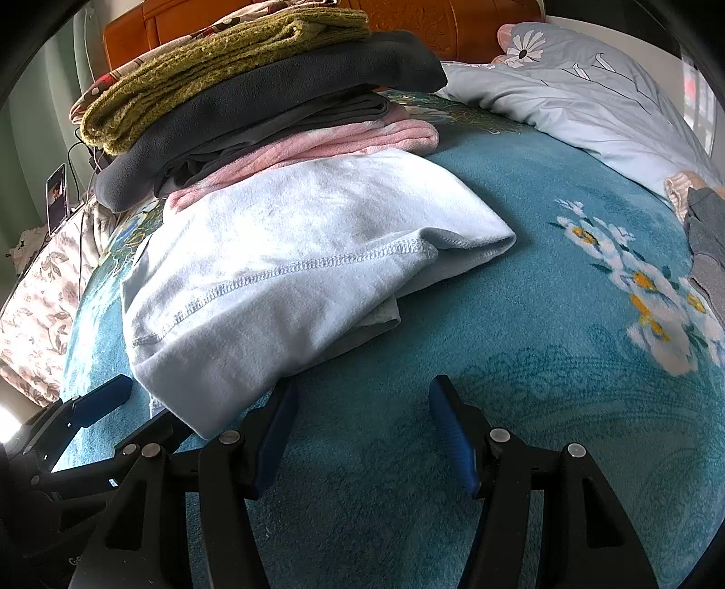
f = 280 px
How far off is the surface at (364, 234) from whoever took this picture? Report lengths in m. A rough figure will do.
Its depth is about 0.15 metres.
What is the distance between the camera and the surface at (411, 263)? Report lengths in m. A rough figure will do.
Its depth is about 0.13 metres.
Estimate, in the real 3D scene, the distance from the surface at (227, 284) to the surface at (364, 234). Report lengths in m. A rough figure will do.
Straight line: 0.08 metres.
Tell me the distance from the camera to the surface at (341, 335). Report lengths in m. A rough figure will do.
Depth: 0.12 metres.
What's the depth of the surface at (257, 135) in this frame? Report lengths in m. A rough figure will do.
It's 0.20 metres away.
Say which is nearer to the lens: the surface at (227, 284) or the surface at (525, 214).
That would be the surface at (227, 284).
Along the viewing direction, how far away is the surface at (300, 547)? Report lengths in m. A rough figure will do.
It's roughly 0.07 metres from the lens.
